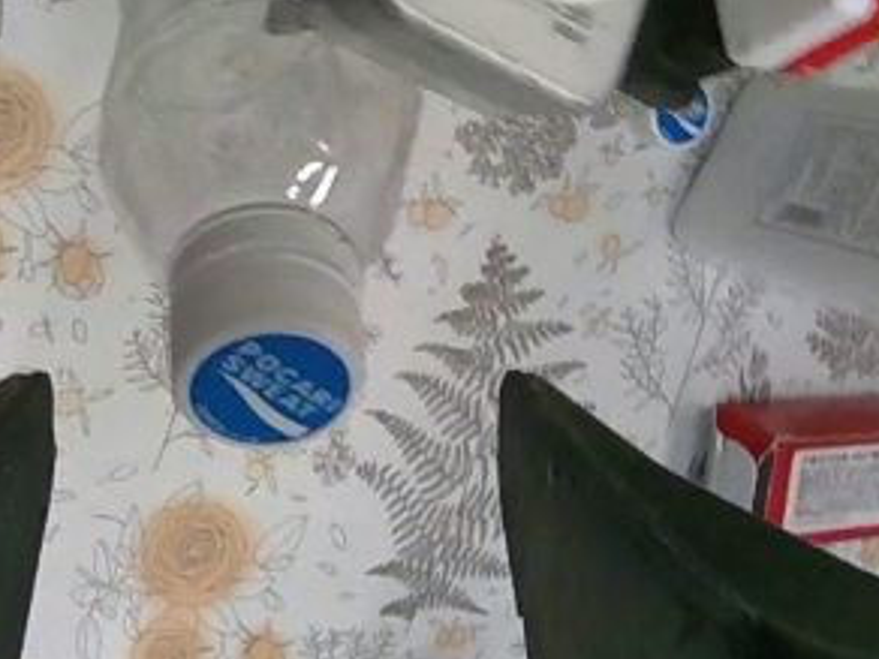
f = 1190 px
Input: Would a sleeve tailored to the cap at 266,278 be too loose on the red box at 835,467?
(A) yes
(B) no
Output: B
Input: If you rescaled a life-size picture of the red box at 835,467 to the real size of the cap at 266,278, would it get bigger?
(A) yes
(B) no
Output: B
